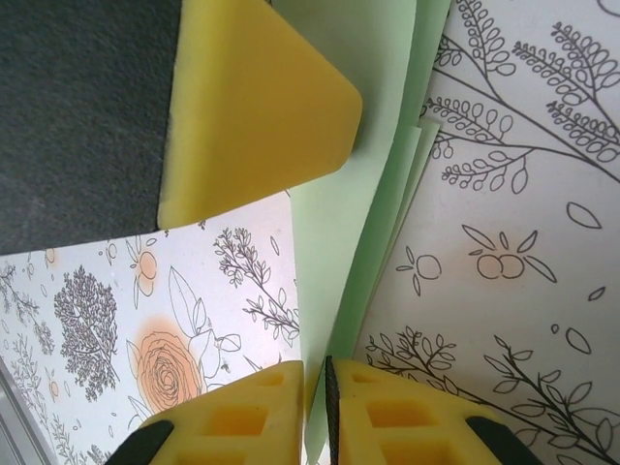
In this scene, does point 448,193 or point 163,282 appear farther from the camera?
point 163,282

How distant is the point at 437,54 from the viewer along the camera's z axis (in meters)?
0.081

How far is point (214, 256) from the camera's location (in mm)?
123

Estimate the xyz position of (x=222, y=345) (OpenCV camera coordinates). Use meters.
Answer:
(-0.030, 0.037, 0.124)

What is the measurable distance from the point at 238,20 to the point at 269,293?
7.8 cm

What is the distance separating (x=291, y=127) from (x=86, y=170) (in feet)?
0.099

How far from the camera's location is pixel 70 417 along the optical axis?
7.49 inches

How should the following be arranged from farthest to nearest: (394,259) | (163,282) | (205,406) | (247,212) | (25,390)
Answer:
(25,390)
(163,282)
(247,212)
(394,259)
(205,406)

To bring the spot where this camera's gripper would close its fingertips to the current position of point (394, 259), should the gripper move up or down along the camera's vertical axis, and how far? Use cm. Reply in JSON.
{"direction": "up", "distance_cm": 2.9}

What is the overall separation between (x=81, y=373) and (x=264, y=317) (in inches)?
4.90

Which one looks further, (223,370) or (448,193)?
(223,370)

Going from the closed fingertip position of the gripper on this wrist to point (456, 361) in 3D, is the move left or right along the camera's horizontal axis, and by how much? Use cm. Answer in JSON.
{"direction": "right", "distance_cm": 3.1}

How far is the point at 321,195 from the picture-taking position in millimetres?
94

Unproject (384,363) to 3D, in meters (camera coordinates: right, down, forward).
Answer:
(0.018, 0.032, 0.093)

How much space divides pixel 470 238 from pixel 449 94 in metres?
0.031

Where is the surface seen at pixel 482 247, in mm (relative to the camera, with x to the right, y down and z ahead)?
(36, 3, 79)

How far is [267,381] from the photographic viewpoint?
0.259 ft

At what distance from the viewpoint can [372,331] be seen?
94 mm

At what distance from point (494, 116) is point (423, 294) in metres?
0.041

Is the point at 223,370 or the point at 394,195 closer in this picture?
the point at 394,195

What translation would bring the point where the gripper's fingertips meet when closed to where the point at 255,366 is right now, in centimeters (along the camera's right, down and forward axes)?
(-1.9, 0.6, 2.4)

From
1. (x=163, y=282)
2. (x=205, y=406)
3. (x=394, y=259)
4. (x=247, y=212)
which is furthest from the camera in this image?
(x=163, y=282)

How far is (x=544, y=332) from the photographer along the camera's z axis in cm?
7.4

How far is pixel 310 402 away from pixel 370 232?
0.046 m

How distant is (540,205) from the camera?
0.238 feet

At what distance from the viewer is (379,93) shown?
0.270 feet

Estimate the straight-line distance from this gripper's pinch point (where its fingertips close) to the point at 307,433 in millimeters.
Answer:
18
